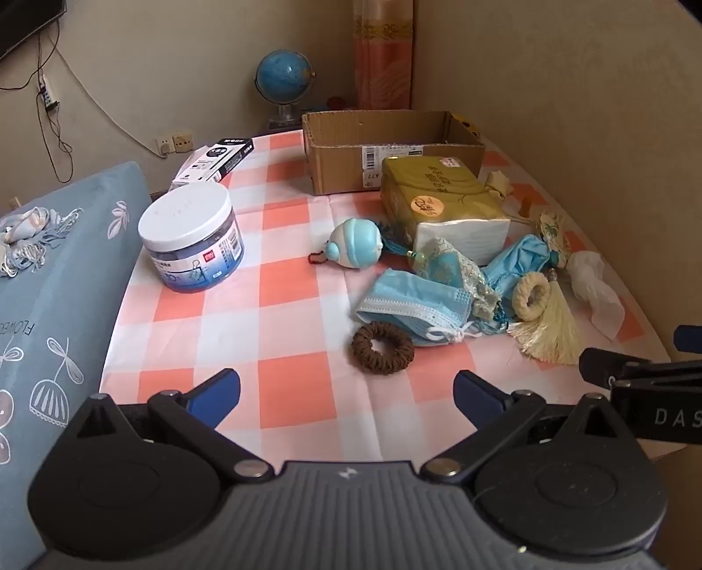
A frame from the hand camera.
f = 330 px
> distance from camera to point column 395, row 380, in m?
0.233 m
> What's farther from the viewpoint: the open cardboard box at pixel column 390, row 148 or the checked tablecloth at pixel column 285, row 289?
The open cardboard box
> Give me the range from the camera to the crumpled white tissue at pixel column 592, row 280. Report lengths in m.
0.252 m
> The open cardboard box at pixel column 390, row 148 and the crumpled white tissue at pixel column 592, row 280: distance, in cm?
26.6 cm
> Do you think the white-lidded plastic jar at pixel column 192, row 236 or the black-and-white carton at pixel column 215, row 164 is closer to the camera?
The white-lidded plastic jar
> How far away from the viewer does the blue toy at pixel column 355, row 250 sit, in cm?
28.6 cm
